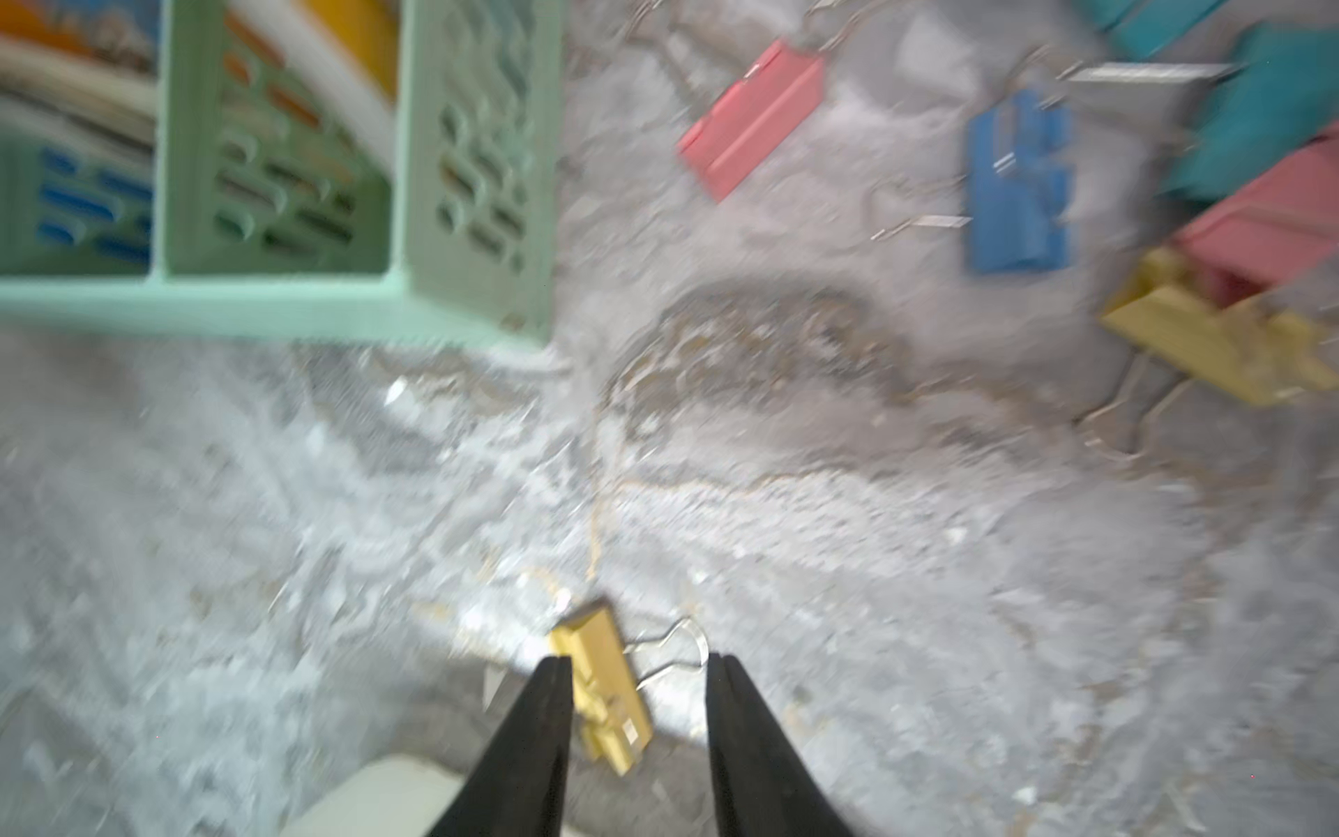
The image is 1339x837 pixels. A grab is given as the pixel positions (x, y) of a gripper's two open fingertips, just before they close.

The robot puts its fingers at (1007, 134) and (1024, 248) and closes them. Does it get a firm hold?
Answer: No

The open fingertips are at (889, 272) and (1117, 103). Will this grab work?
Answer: No

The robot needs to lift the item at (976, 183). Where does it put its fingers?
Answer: [[1000, 66], [1031, 317]]

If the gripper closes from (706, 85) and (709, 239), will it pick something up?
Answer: No

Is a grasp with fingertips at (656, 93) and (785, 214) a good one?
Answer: Yes

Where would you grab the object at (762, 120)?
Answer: [[683, 196], [826, 46]]

